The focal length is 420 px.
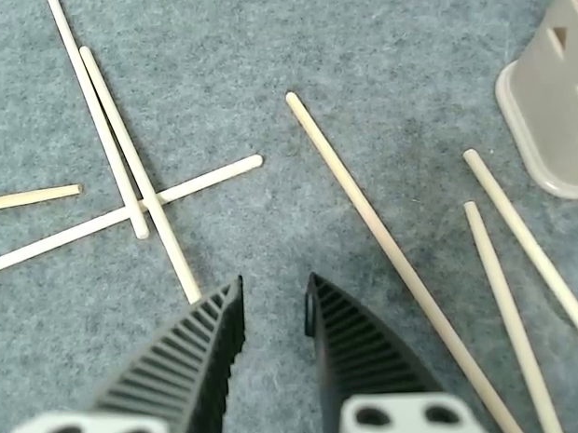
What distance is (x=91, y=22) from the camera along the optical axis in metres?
0.232

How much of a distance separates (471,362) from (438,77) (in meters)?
0.127

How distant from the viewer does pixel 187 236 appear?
0.185m

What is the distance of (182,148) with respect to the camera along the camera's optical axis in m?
0.200

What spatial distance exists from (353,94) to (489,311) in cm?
11.2

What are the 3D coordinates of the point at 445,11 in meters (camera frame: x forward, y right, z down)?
(0.212, 0.078, -0.102)

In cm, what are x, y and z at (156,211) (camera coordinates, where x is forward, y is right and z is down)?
(18.5, -5.8, -0.2)

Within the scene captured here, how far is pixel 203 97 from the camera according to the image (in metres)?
0.209

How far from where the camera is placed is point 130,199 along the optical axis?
18.7 cm

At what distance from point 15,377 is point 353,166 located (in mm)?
169

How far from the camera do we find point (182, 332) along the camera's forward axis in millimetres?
101

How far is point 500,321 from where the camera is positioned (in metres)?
0.162

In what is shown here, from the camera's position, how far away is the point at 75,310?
179 millimetres

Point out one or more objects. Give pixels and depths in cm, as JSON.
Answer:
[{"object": "long chopstick", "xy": [386, 241], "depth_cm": 17.3}]

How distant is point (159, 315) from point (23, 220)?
8.3cm
